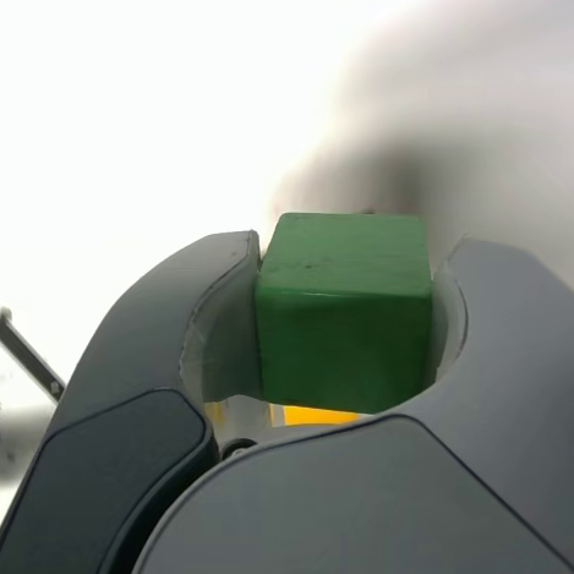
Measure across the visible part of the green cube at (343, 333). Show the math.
Real size ≈ 5.0 cm
Opposite edges: (342, 409), (345, 214)
Size in the image = √((345 - 342)² + (409 - 214)²) = 195 px
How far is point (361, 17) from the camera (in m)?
0.227
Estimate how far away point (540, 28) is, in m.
0.222
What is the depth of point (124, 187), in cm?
28.5
